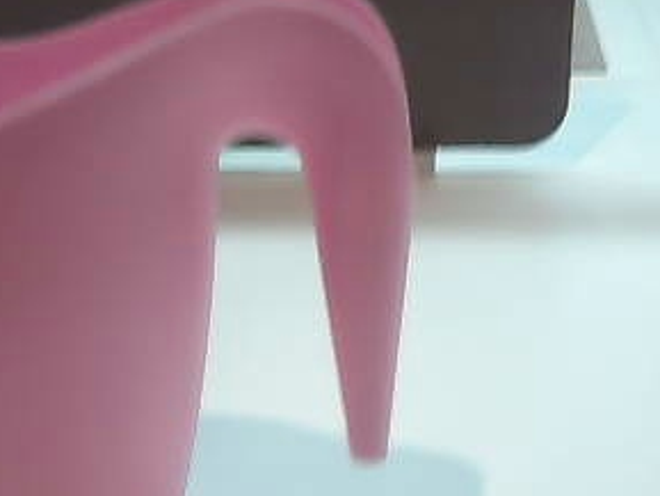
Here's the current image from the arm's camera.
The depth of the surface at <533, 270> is 23.4 inches.
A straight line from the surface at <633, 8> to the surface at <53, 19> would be 28.1 inches long.
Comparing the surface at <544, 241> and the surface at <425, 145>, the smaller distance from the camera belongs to the surface at <544, 241>.
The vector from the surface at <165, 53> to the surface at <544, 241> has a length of 16.2 inches.
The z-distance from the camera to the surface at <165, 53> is 10.2 inches.
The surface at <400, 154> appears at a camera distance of 11.6 inches.
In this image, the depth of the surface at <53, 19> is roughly 28.5 inches.
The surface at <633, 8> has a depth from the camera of 46.8 inches.
